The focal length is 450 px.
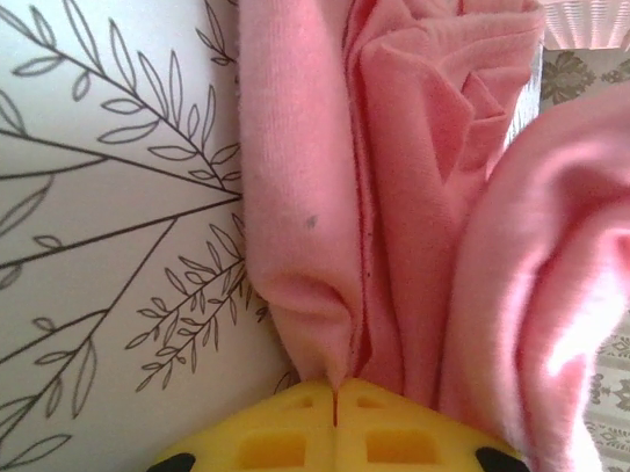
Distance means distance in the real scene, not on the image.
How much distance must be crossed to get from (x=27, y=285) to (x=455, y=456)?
0.192ft

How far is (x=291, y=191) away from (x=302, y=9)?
2.8 centimetres

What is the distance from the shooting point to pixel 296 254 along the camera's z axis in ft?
0.242

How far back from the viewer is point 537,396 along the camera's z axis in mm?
69

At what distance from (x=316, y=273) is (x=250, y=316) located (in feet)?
0.058

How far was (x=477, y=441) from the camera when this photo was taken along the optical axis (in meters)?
0.066

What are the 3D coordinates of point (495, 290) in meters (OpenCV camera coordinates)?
(0.028, 0.009, 0.070)

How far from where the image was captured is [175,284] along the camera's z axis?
2.69 inches

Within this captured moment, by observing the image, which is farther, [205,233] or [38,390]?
[205,233]

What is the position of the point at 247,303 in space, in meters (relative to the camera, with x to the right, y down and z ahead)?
(-0.012, 0.012, 0.084)

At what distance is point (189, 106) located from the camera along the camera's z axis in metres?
0.067

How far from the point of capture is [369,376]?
9.4 centimetres

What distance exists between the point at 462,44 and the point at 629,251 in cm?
8.4

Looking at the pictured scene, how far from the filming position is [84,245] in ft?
0.181

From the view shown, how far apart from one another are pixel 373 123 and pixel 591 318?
0.052 metres

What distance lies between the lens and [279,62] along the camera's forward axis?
69mm

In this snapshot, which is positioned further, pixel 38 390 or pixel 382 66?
pixel 382 66

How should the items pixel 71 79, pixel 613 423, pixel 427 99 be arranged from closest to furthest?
1. pixel 71 79
2. pixel 427 99
3. pixel 613 423

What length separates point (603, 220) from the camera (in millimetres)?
60

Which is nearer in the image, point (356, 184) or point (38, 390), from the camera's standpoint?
point (38, 390)

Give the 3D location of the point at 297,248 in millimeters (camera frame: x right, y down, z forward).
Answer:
(-3, 2, 74)

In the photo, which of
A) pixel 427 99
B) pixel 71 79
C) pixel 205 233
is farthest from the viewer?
pixel 427 99
